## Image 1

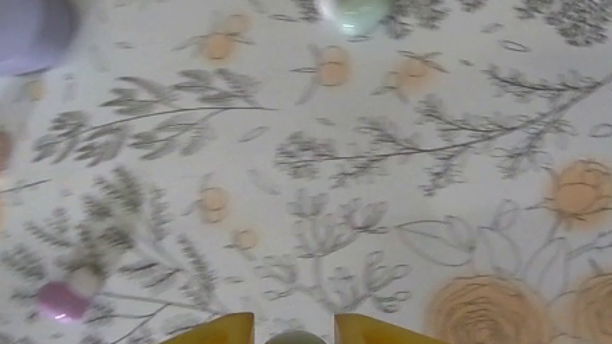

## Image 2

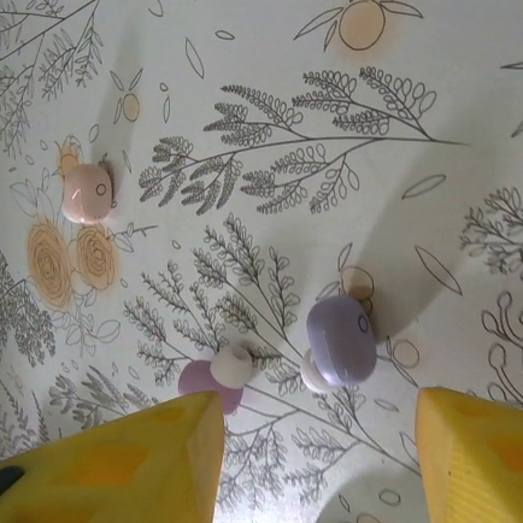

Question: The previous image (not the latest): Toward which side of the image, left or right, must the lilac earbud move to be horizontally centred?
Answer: Right.

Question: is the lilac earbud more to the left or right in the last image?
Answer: Right.

